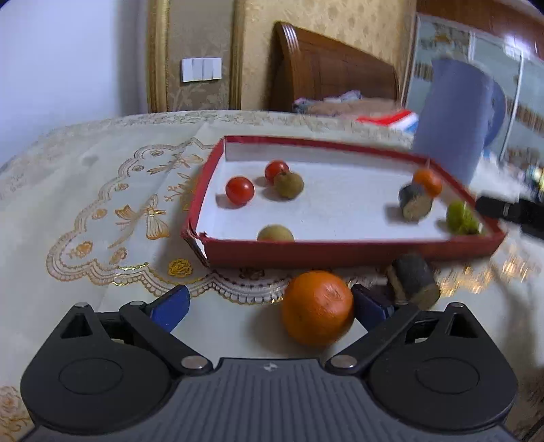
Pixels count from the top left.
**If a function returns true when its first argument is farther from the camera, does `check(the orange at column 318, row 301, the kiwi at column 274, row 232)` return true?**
No.

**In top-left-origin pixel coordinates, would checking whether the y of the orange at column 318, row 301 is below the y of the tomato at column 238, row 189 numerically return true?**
No.

